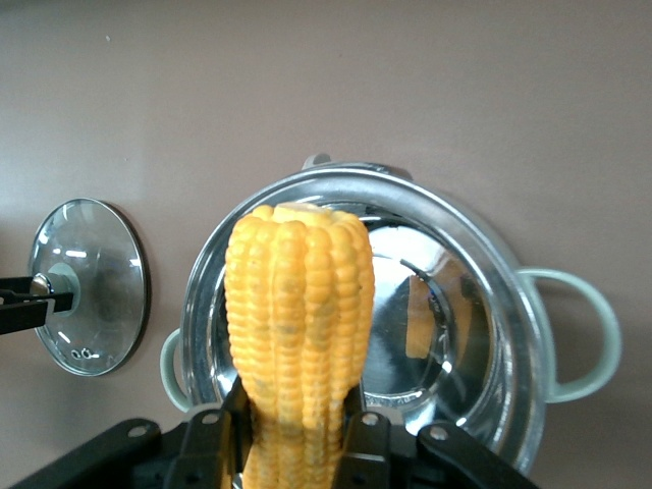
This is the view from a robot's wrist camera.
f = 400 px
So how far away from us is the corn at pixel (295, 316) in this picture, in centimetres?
About 11.7 cm.
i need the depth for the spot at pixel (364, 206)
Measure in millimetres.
About 250 mm.
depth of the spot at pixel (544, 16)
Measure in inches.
Estimated at 12.3 in.
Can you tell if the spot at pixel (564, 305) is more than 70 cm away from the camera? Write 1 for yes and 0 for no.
0
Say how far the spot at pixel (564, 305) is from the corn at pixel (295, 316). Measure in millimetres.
roughly 272 mm
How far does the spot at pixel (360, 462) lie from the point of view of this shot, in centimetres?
9.2 cm, roughly.
